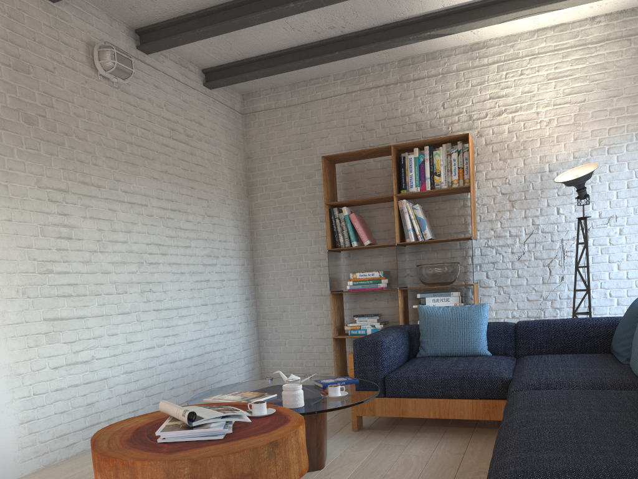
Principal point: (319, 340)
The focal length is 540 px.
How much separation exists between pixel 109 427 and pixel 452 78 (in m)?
4.27

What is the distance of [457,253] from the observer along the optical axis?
5.05m

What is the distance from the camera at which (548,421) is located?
6.88 feet

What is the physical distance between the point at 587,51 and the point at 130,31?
3657mm

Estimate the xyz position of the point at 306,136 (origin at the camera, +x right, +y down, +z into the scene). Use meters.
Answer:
(-0.12, -2.05, 5.46)

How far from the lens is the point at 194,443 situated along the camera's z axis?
2.04m

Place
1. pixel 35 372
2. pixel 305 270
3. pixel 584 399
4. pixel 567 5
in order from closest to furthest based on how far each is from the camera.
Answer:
pixel 584 399, pixel 35 372, pixel 567 5, pixel 305 270

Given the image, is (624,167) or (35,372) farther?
(624,167)

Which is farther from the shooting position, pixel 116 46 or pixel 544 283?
pixel 544 283

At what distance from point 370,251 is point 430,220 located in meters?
0.64

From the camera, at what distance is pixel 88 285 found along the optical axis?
3.69m

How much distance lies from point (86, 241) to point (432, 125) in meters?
3.21

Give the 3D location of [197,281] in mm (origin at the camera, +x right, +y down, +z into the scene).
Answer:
(-1091, -530, 4863)

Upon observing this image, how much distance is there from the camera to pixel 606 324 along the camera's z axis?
12.3 feet

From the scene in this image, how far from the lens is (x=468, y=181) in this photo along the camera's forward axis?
182 inches

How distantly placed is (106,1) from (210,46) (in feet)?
3.20

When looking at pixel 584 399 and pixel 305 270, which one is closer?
pixel 584 399

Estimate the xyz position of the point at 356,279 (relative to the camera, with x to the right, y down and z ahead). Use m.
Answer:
(0.35, -0.58, 5.08)

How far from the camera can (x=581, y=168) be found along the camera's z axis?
4319 mm

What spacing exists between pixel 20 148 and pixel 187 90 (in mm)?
1983

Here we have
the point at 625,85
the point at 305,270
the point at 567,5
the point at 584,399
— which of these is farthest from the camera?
the point at 305,270

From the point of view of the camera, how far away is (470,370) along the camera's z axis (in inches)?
136

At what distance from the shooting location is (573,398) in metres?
2.44
